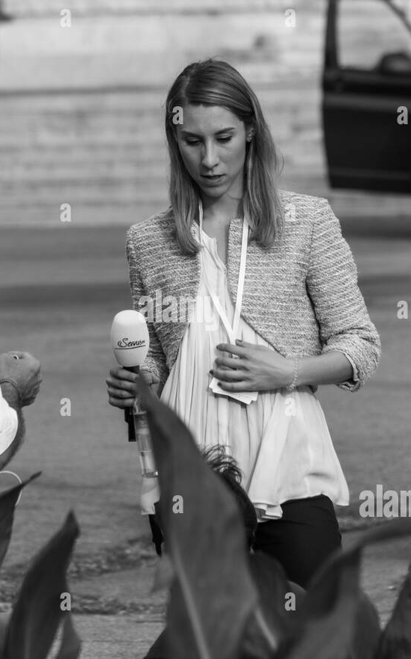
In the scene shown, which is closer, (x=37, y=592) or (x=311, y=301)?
(x=37, y=592)

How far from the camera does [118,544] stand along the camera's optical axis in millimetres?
13027

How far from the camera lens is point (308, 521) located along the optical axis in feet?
24.3

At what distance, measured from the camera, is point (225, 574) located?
3.68m

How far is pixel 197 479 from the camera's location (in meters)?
3.68

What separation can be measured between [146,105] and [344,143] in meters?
11.6

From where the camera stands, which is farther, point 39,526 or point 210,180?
point 39,526

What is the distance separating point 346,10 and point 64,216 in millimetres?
3375

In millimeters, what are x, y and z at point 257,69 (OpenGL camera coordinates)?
(629, 3116, -47612)

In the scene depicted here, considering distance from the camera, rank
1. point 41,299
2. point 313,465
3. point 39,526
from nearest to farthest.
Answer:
point 313,465 → point 39,526 → point 41,299

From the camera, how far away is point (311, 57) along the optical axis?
48.6 metres

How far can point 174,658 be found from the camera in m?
3.74

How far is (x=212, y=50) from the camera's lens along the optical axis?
48.6 m

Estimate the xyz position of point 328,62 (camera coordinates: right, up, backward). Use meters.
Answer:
(1.05, 2.29, -34.08)

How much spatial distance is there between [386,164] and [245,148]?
1006 inches

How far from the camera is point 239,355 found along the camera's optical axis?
7.25 meters

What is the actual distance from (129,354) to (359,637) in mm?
2967

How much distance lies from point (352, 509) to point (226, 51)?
35024mm

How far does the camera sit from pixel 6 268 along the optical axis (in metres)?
29.3

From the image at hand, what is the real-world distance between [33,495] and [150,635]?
13.3 ft

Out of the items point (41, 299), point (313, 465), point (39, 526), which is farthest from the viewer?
point (41, 299)

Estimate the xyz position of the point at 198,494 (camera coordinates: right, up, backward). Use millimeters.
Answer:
(-7, -153, -3671)

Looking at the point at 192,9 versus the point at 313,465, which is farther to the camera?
the point at 192,9
